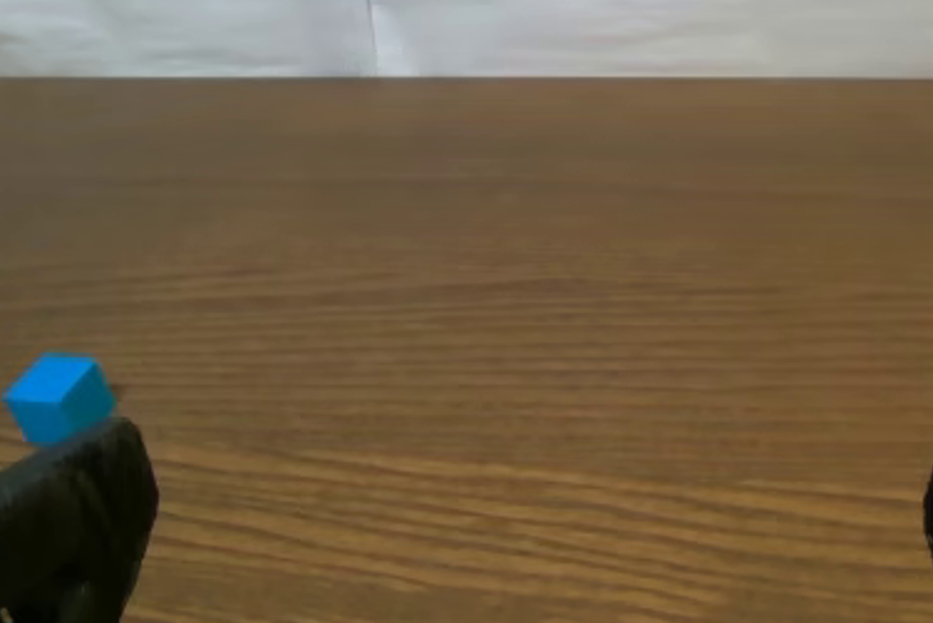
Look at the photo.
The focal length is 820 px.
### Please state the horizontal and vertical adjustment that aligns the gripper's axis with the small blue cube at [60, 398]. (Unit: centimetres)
left by 20 cm and down by 15 cm

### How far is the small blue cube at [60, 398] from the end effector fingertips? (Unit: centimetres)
31 cm

